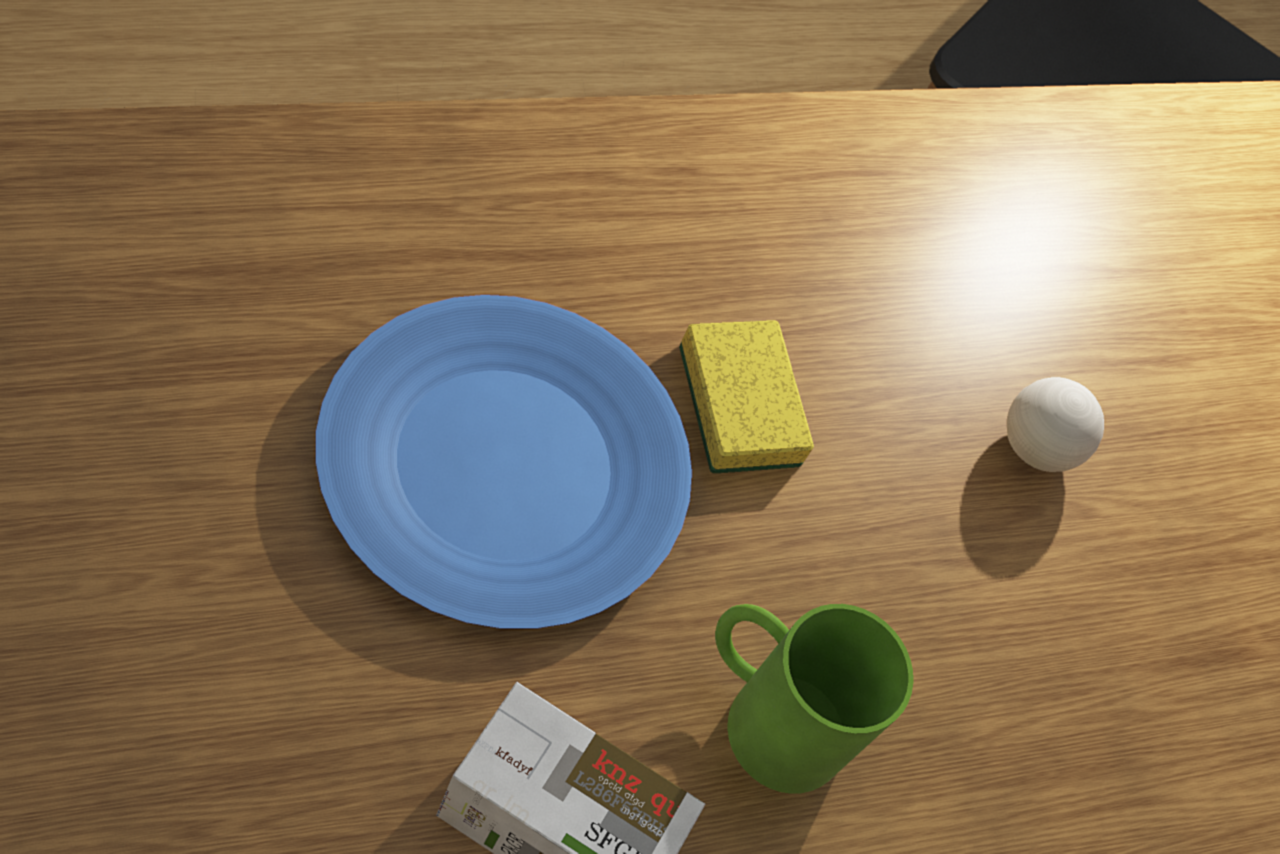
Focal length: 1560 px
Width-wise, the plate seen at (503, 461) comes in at 0.242 m.
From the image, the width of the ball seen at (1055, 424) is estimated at 0.064 m.
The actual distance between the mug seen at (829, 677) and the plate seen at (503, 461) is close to 0.251 m.
